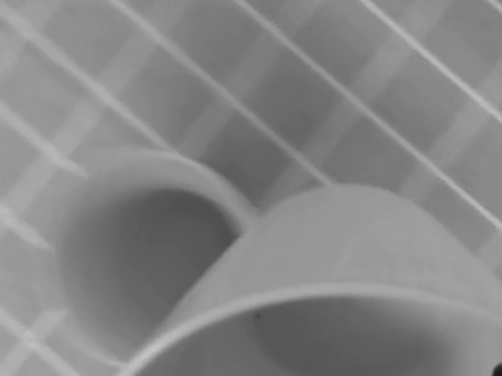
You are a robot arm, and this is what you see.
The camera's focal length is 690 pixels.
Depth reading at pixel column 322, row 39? 36.6 cm.
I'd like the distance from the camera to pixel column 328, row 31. 36.6 cm.
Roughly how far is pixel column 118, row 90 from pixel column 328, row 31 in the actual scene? 11.4 cm.
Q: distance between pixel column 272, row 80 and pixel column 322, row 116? 3.3 cm.
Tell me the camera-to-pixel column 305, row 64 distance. 36.6 cm.
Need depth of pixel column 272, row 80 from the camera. 36.5 cm.
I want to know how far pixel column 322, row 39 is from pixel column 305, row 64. 1.6 cm.
